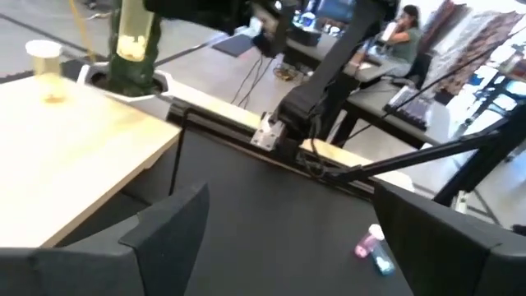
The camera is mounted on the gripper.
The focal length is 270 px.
Assuming identical actual sizes, which would cover more pixels: the white cap at <43, 48> or the pink bottle at <373, 237>? Format: JSON
=> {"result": "the white cap"}
If y counts upward from the bottom of the image, does min(y of the white cap at <43, 48>, y of the pink bottle at <373, 237>) equal the y of the white cap at <43, 48>? Format: JSON
=> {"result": "no"}
A robot reported the pink bottle at <373, 237> as the more distant object compared with the white cap at <43, 48>. Was that report accurate? Format: JSON
=> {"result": "yes"}
After an up-down flip of the picture, where would the white cap at <43, 48> sit relative to the pink bottle at <373, 237>: left or right? Format: JSON
=> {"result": "left"}
Counting objects from the left edge of the photo, would the pink bottle at <373, 237> be counted before the white cap at <43, 48>? Format: JSON
=> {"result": "no"}
